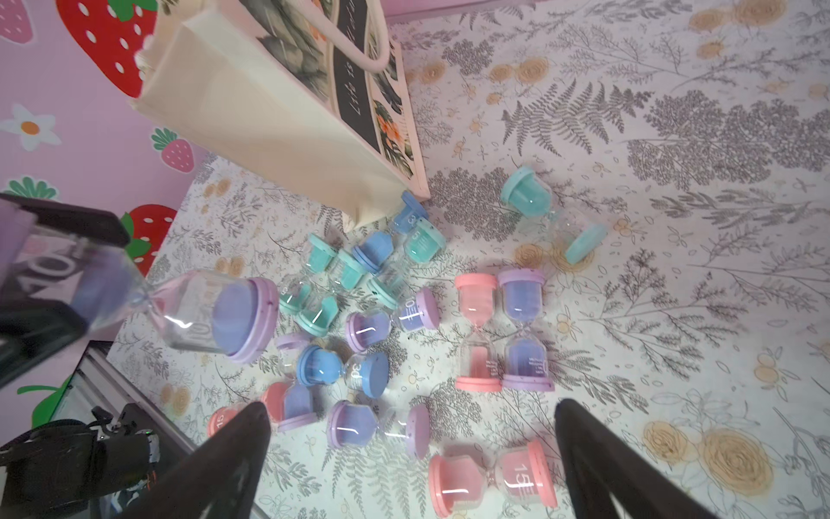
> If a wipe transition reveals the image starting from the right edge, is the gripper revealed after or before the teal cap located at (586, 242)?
after
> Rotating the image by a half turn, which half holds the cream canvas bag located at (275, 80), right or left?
right
